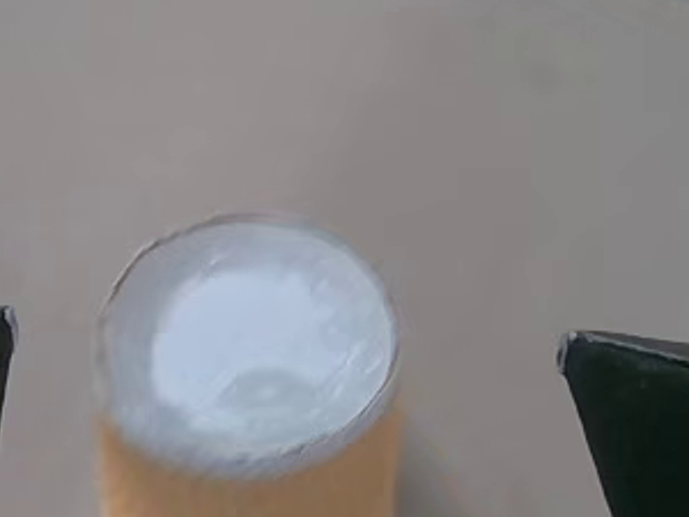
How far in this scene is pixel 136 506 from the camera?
0.552 ft

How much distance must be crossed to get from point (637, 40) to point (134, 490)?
265 mm

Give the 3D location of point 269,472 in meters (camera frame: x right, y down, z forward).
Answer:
(-0.012, 0.035, 0.147)

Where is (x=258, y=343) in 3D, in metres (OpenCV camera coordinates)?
(-0.015, 0.015, 0.158)

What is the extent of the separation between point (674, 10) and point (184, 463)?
0.29 m

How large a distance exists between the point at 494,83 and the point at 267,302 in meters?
0.19

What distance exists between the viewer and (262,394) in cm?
15.2

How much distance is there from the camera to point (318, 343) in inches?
6.22

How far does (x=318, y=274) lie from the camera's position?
0.17 metres

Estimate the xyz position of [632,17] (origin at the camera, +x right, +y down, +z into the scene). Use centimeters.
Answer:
(10.6, -9.0, 35.8)

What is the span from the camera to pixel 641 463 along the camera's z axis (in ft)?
0.30

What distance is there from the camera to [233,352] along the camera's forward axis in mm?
157

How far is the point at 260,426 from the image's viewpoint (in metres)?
0.15

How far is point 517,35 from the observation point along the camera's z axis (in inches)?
13.63

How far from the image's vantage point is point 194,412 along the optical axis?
150mm
